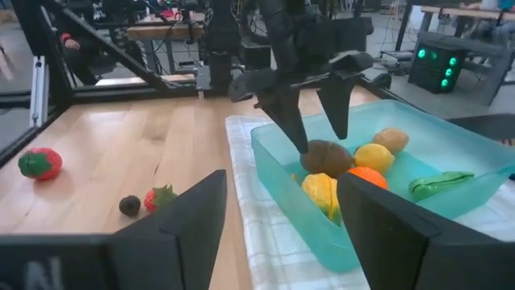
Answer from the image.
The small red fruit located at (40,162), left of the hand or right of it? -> left
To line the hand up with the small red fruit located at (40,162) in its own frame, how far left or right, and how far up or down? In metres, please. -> 0.298 to the left; 0.089 down
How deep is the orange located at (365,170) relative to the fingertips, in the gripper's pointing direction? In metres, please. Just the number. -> 0.178
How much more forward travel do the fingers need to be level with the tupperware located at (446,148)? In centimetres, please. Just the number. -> 23.7
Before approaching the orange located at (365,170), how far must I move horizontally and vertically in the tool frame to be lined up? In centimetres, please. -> 11.7 to the right; 8.2 down
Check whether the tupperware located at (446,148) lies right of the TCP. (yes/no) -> yes
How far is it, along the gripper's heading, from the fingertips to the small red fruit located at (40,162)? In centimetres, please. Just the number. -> 21.3
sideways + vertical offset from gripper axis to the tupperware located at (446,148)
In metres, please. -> 0.253 to the right; 0.078 down
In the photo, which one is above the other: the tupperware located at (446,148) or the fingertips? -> the tupperware located at (446,148)
